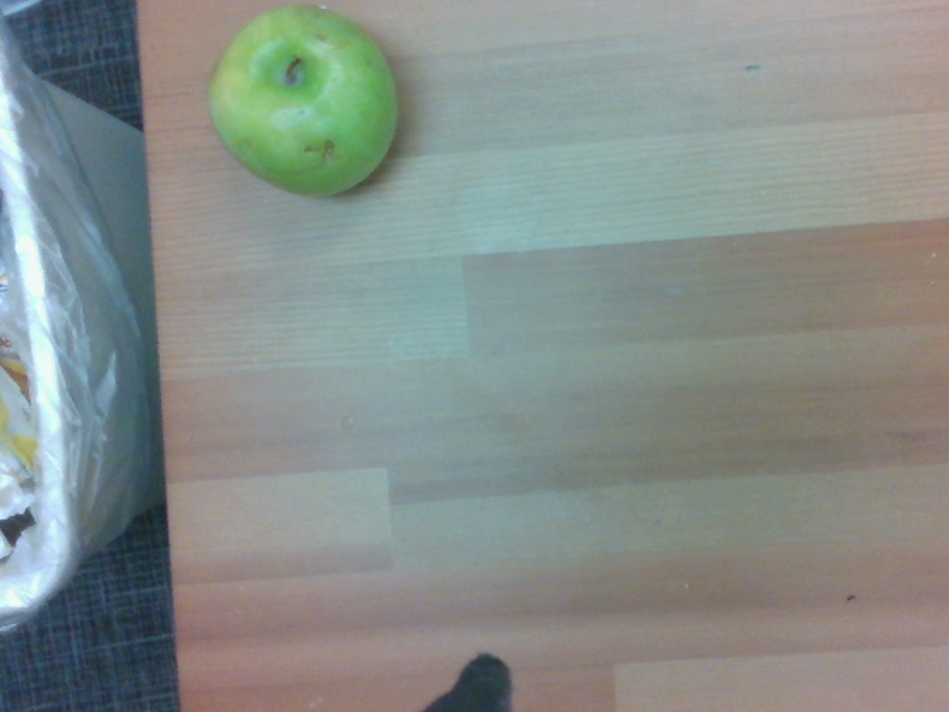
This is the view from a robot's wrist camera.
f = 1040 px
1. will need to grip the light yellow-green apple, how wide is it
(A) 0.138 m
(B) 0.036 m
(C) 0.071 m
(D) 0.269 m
(C)
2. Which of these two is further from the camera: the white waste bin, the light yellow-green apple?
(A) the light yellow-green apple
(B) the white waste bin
(B)
